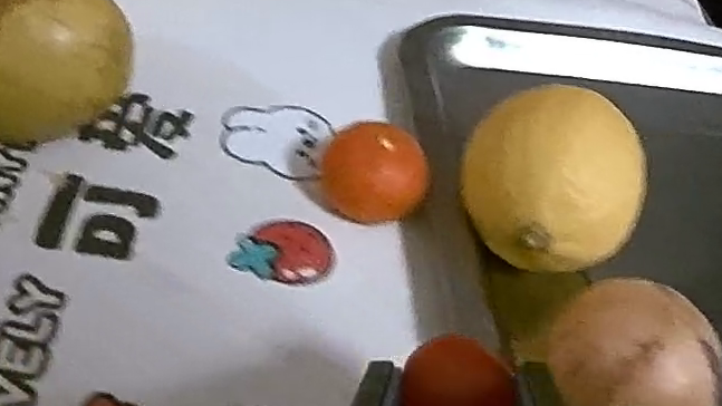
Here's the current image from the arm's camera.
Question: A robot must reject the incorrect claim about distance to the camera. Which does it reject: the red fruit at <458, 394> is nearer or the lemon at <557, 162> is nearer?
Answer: the lemon is nearer

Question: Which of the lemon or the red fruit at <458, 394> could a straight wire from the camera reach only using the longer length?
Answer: the lemon

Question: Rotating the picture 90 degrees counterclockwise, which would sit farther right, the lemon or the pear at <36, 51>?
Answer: the lemon

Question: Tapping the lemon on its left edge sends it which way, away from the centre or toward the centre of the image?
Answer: away from the centre

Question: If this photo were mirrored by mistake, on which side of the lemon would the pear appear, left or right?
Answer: right

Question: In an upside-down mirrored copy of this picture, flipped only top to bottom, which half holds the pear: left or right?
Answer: left

